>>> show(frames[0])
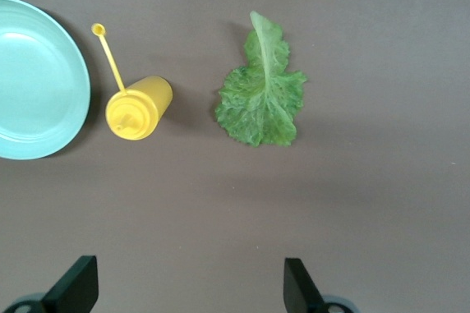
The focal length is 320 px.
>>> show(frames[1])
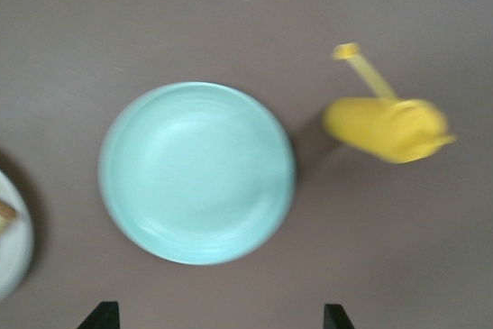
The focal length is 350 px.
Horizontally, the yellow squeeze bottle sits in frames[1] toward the right.
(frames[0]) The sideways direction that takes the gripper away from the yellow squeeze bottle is right.
